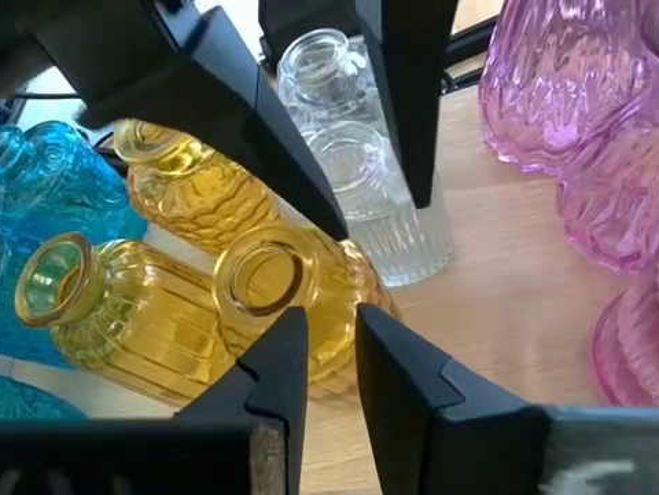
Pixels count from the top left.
If the amber vase at (283, 268) were in the middle of the frame, which direction, left or right, would the camera turn to put the yellow vase at (118, 297) there instead?
[A] left
[B] right
Answer:
A
Is the pink ribbed vase at (655, 341)'s center x pixel coordinate less than the amber vase at (283, 268)'s?
[A] yes
[B] no
Answer:
B
Where, left or right, would the pink ribbed vase at (655, 341) be in a top-bottom flipped copy of the picture?
[A] right
[B] left
Answer:
A
To keep the yellow vase at (118, 297) in the shot while discarding one half, right or left, which half goes?
[A] right
[B] left
Answer:
A
